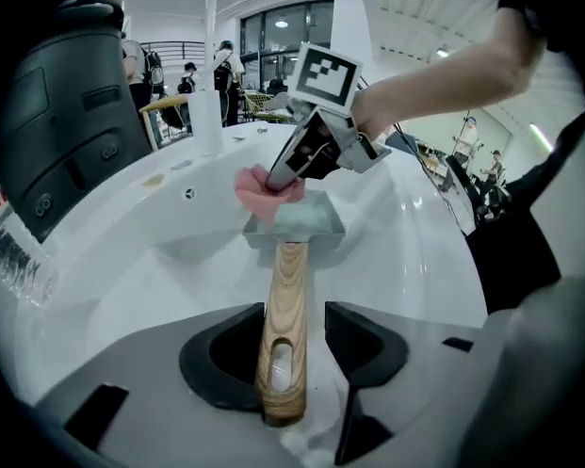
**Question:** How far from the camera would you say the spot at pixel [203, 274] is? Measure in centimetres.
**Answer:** Approximately 21.2 cm.

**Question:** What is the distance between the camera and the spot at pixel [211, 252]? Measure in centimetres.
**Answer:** Approximately 24.6 cm.

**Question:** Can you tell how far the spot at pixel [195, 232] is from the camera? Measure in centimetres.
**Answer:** Approximately 22.2 cm.

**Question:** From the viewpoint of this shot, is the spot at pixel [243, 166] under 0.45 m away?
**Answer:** Yep.

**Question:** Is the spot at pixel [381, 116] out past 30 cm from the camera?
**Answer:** Nope.

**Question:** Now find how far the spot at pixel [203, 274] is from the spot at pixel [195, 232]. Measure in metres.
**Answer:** Approximately 0.075 m.

